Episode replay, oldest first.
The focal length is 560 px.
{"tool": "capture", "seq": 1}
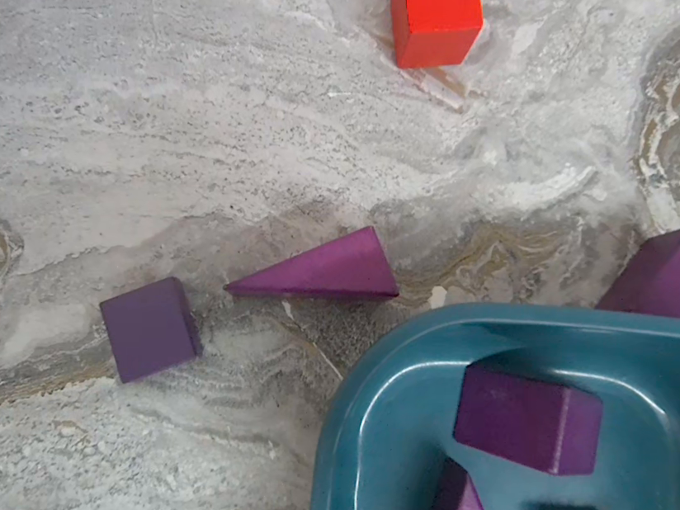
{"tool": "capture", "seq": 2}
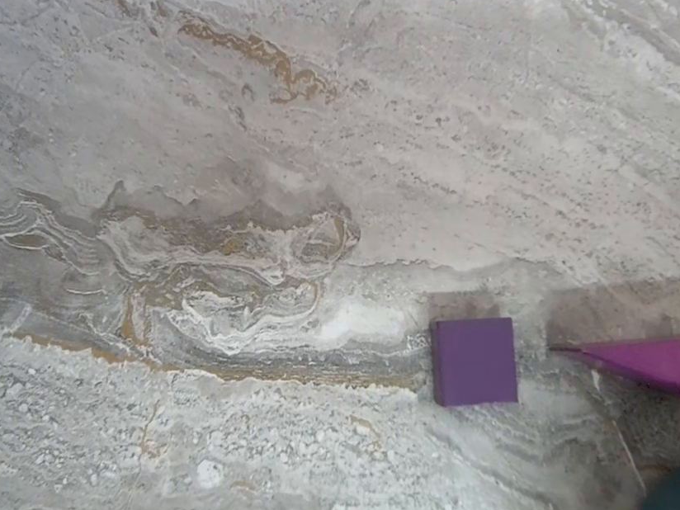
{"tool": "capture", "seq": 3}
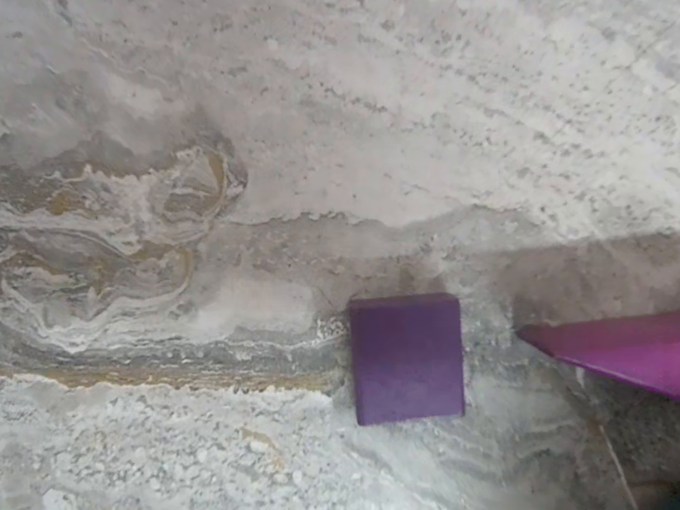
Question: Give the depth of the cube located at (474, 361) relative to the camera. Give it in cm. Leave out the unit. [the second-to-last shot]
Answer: 21

